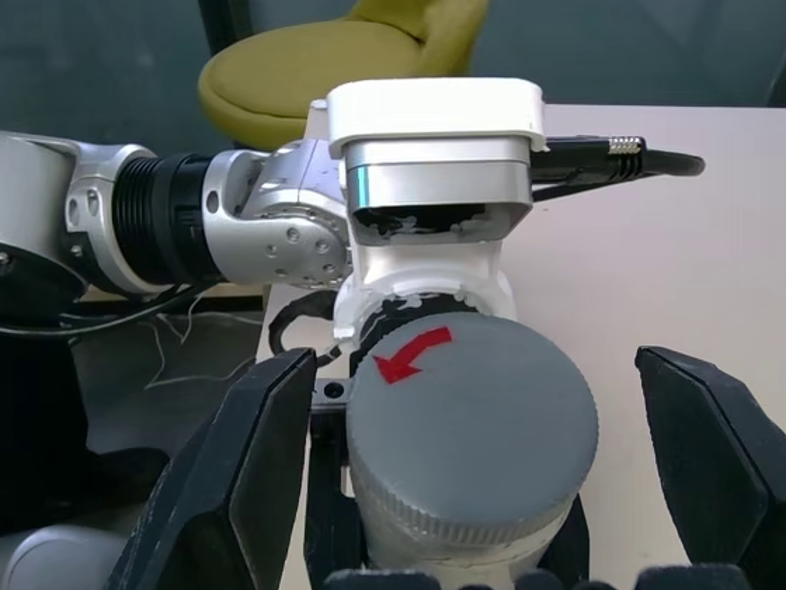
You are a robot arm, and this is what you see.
The grey round cap at (x=472, y=419) — how wide is it in reality?
Roughly 2 inches
How far is the grey round cap at (x=472, y=419) from me, looking through this camera?
Roughly 4 inches
I'd like the distance from the camera to the small red arrow.
Roughly 5 inches
